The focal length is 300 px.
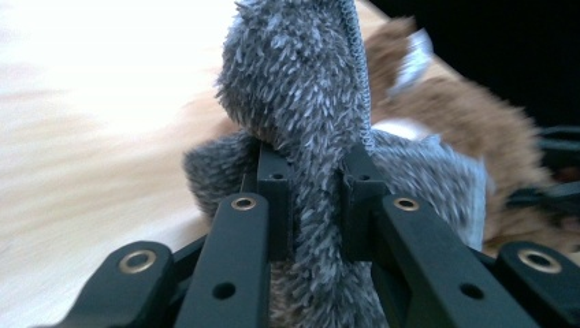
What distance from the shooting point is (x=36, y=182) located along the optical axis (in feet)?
0.628

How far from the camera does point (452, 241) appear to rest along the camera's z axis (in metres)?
0.063

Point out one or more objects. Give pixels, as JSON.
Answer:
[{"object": "bear", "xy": [471, 115]}]

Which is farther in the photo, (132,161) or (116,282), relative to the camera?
(132,161)

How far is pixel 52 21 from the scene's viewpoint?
28.8cm

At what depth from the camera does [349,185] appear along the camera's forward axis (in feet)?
0.278

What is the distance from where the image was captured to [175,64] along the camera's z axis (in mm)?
305

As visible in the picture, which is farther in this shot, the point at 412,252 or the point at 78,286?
the point at 78,286

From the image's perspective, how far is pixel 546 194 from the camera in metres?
0.219

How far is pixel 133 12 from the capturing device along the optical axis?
33.8 cm

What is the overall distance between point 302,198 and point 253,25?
0.188 feet

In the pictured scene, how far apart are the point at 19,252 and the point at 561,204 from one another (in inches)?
14.02

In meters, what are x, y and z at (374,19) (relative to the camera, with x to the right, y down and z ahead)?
(0.160, -0.276, 0.564)

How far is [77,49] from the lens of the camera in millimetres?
275

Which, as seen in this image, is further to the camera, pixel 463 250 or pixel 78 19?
pixel 78 19

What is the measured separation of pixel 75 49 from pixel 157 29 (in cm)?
9.0

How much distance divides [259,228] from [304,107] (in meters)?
0.043

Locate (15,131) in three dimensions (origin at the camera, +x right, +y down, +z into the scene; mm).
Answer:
(-194, -23, 208)
